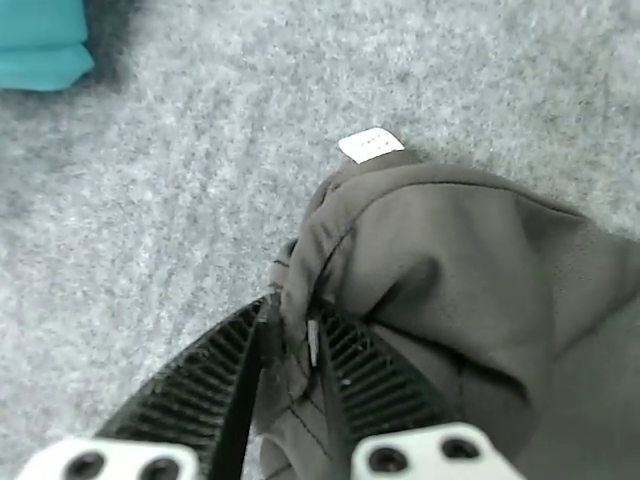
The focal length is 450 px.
> How far does the camera sit from the surface at <42, 283>?
(A) 20.6 centimeters
(B) 10.3 centimeters
(C) 29.1 centimeters
(D) 14.6 centimeters
D
> The surface at <212, 395> and the surface at <398, 176>: distance?
(A) 1.5 centimeters
(B) 7.4 centimeters
(C) 3.4 centimeters
B
> Tell me the distance from the camera to the surface at <129, 421>.
(A) 8.3 centimeters
(B) 14.4 centimeters
(C) 2.8 centimeters
(D) 4.8 centimeters
A
> how far between the surface at <532, 181> and the surface at <129, 421>
(A) 6.1 centimeters
(B) 13.0 centimeters
B
> Depth check: is the surface at <532, 181> in front of the surface at <212, 395> from the camera's point of view?
(A) Yes
(B) No
B
> Give the depth of the surface at <187, 234> relative to the camera.
(A) 10.4 centimeters
(B) 14.5 centimeters
B
